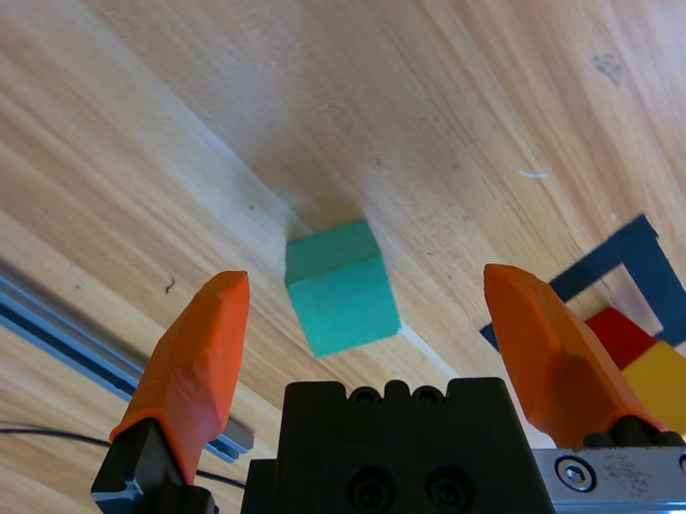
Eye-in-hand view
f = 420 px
**how wide the green cube near 340,286 is? Give it in cm.**
Around 4.0 cm.

**I'd like the real length of the green cube near 340,286, please. Give it in cm.**
Around 5.6 cm.

